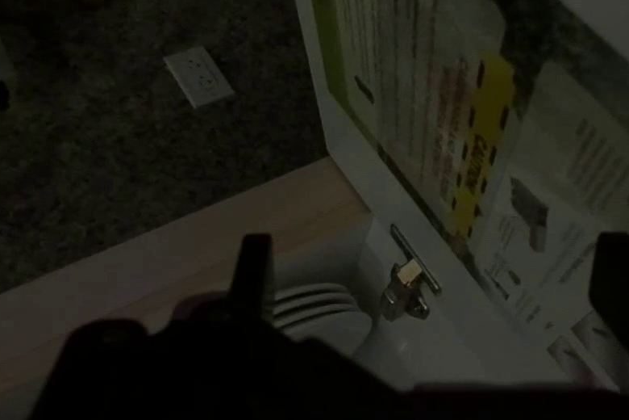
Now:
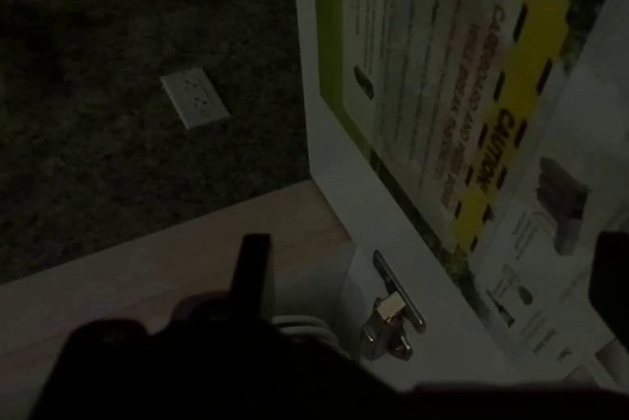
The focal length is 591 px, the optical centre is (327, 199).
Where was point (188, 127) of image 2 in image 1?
[195, 106]
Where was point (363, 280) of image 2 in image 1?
[381, 249]
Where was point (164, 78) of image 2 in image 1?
[167, 58]
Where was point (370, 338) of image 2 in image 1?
[391, 301]
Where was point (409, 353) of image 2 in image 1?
[426, 312]
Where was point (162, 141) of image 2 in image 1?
[171, 121]
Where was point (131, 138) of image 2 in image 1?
[141, 120]
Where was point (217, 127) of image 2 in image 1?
[223, 104]
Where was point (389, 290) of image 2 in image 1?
[407, 257]
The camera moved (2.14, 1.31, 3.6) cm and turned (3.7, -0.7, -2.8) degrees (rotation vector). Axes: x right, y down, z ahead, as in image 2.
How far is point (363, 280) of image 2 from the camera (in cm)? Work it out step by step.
Same point in image 1: (381, 249)
Lens distortion: small
With the camera's turn undone = (381, 249) rotated by (-3.7, 0.7, 2.8) degrees = (385, 291)
Disparity in x = 385 − 363 = 22 px
Pixels from centre = 385 − 327 = 58 px
Depth = (focal length × move right − pixels from centre × move ahead) ÷ disparity = (591 × 2.14 − 58 × 3.6) ÷ 22 = (1264.74 − 208.8) ÷ 22 = 1055.94 ÷ 22 = 48.0 cm
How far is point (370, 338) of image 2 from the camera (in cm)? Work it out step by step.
Same point in image 1: (391, 301)
Lens distortion: small
With the camera's turn undone = (391, 301) rotated by (-3.7, 0.7, 2.8) degrees = (393, 344)
Disparity in x = 393 − 370 = 23 px
Pixels from centre = 393 − 327 = 66 px
Depth = (focal length × move right − pixels from centre × move ahead) ÷ disparity = (591 × 2.14 − 66 × 3.6) ÷ 23 = (1264.74 − 237.6) ÷ 23 = 1027.14 ÷ 23 = 44.7 cm
